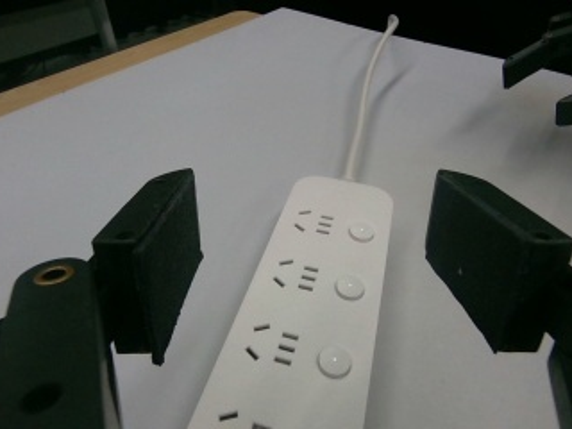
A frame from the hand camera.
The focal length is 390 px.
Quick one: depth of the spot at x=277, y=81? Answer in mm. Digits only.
453
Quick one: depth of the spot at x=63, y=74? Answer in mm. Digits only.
500
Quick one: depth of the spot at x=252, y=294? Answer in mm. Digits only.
201
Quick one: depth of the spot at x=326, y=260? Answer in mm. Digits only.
218
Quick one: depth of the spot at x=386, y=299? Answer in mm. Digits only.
235
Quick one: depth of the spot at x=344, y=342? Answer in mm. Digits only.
182
